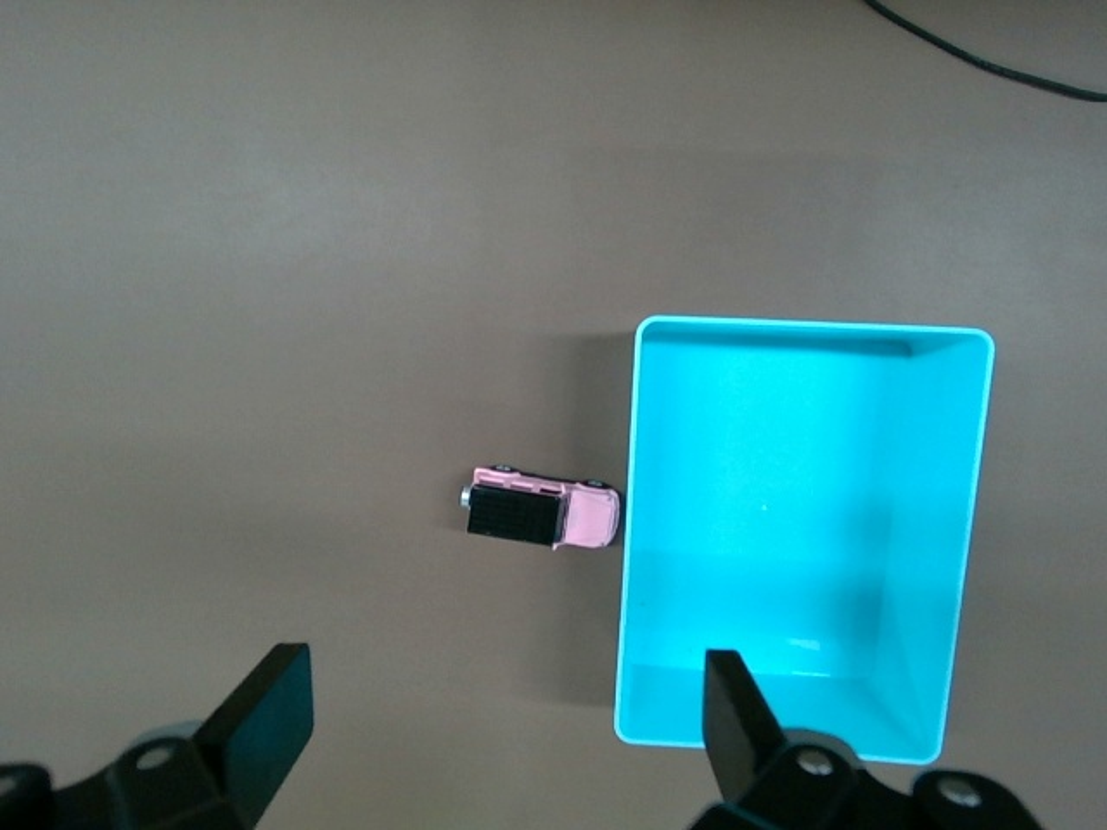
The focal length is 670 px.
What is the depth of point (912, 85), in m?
0.512
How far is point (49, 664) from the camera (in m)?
0.638
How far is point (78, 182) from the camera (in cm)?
56.8
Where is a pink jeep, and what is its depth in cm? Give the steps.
Location: (516, 505)
Edge pixels: (534, 542), (544, 477)
Span in the image = √((544 − 534)² + (542 − 477)²) = 66 px
Actual span ≈ 5.3 cm
Depth = focal length × actual span ÷ span in the image = 670 × 5.3 ÷ 66 = 53.8 cm
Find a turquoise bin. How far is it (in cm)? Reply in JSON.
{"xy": [805, 453], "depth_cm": 55.7}
